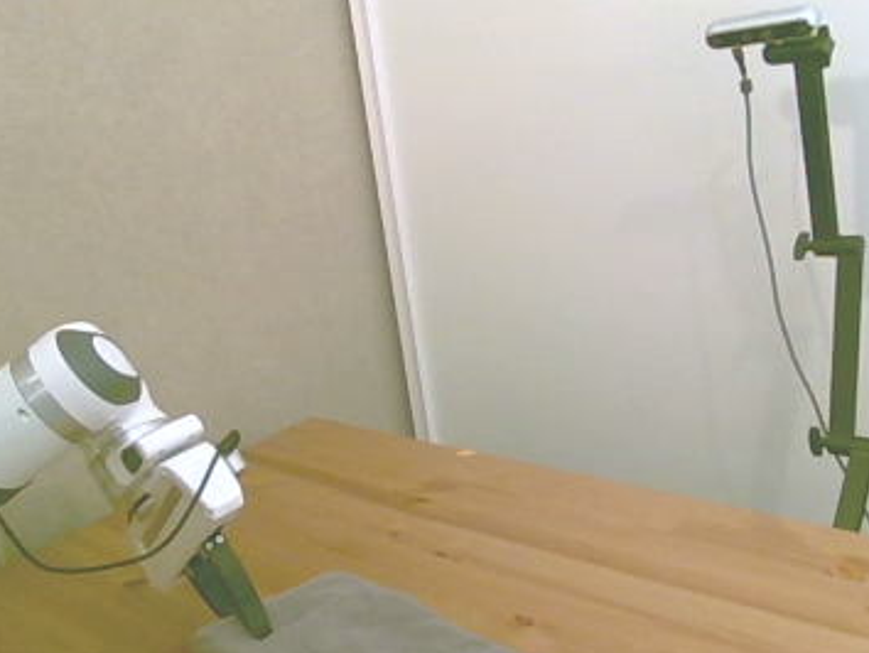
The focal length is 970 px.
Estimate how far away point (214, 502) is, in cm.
83.7
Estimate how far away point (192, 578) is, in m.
0.920
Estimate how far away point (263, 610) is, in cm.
88.5
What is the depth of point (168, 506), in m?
0.895
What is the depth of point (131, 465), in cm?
87.4
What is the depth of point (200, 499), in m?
0.838
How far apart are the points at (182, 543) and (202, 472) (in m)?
0.089
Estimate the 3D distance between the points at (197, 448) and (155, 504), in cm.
8.5
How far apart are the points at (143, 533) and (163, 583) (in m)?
0.052
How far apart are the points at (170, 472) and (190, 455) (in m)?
0.022
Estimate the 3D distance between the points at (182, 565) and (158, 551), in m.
0.030
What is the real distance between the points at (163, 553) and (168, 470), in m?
0.126
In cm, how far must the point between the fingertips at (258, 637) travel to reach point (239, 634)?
2.0
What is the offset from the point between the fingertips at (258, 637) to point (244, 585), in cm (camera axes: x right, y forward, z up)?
-1.1, -0.9, 5.0
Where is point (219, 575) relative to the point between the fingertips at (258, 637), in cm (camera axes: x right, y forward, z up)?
-3.3, -1.3, 6.0
